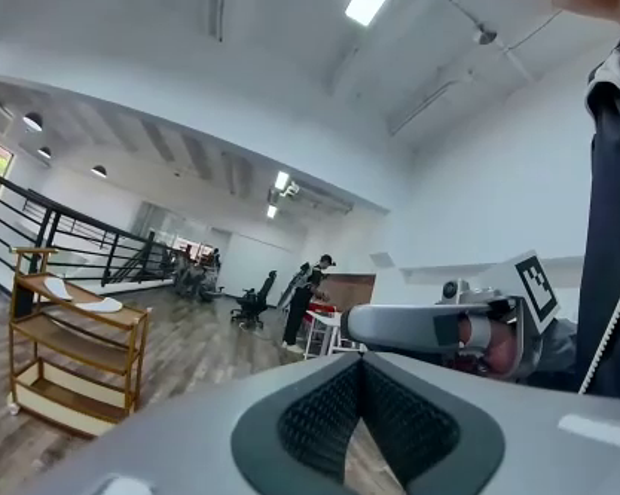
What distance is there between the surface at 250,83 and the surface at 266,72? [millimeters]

Estimated: 253 mm.

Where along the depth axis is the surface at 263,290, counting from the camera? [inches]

I'd estimate 180.4 in.

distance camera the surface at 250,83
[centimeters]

I'd estimate 211.7 cm.

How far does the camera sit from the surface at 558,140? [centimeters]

Around 80.9 cm.

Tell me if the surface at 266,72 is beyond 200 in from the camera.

No.

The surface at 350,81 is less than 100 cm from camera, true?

No.

